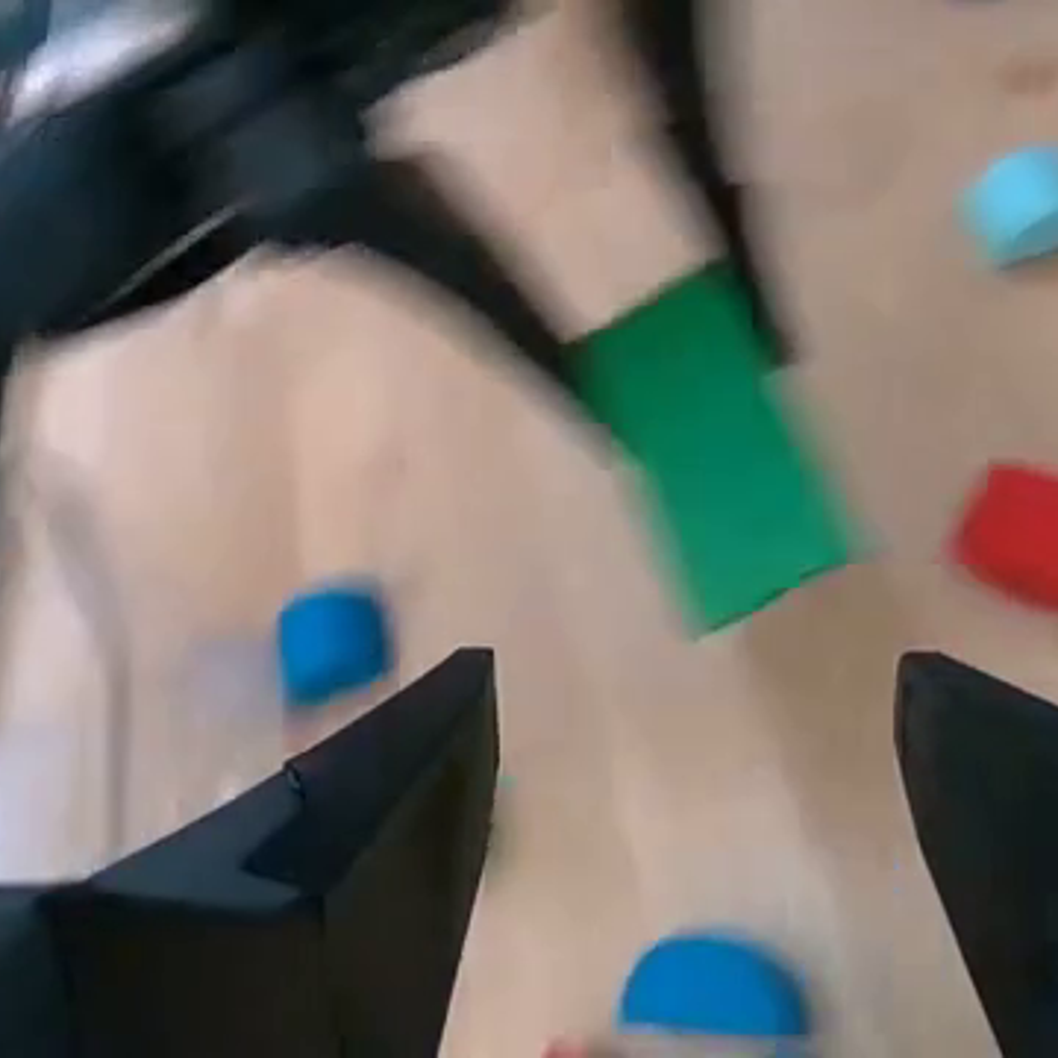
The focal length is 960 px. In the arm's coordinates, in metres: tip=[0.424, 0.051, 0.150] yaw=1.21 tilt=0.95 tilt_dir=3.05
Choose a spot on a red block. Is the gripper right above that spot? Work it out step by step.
Red block: pixel (1044, 518)
Going straight down, the gripper lands at: (879, 925)
Error right in the picture ≈ 0.057 m
Error up in the picture ≈ 0.089 m
Picture right, in the arm's axes = (cos(yaw), sin(yaw)) = (cos(1.21), sin(1.21)) = (0.353, 0.936)
Picture up, in the arm's axes = (-sin(yaw), cos(yaw)) = (-0.936, 0.353)
Move = error right · picture right + error up · picture up = 0.057 · (0.353, 0.936) + 0.089 · (-0.936, 0.353) = (-0.063, 0.085) m
New position = tip + move = (0.424, 0.051) + (-0.063, 0.085) = (0.361, 0.136) m
Length of the move = √((-0.063)² + 0.085²) = 0.106 m
Lined up (within 0.02 m)? 0.106 ≥ 0.02, so no
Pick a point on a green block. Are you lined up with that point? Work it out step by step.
Green block: pixel (750, 530)
Going straight down, the gripper lands at: (879, 925)
Error right in the picture ≈ 0.001 m
Error up in the picture ≈ 0.042 m
Picture right, in the arm's axes = (cos(yaw), sin(yaw)) = (cos(1.21), sin(1.21)) = (0.353, 0.936)
Picture up, in the arm's axes = (-sin(yaw), cos(yaw)) = (-0.936, 0.353)
Move = error right · picture right + error up · picture up = 0.001 · (0.353, 0.936) + 0.042 · (-0.936, 0.353) = (-0.039, 0.016) m
New position = tip + move = (0.424, 0.051) + (-0.039, 0.016) = (0.385, 0.067) m
Length of the move = √((-0.039)² + 0.016²) = 0.042 m
Lined up (within 0.02 m)? 0.042 ≥ 0.02, so no
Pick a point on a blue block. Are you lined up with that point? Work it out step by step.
Blue block: pixel (333, 627)
Going straight down, the gripper lands at: (879, 925)
Error right in the picture ≈ -0.154 m
Error up in the picture ≈ 0.095 m
Picture right, in the arm's axes = (cos(yaw), sin(yaw)) = (cos(1.21), sin(1.21)) = (0.353, 0.936)
Picture up, in the arm's axes = (-sin(yaw), cos(yaw)) = (-0.936, 0.353)
Move = error right · picture right + error up · picture up = -0.154 · (0.353, 0.936) + 0.095 · (-0.936, 0.353) = (-0.143, -0.111) m
New position = tip + move = (0.424, 0.051) + (-0.143, -0.111) = (0.281, -0.060) m
Length of the move = √((-0.143)² + (-0.111)²) = 0.181 m
Lined up (within 0.02 m)? 0.181 ≥ 0.02, so no
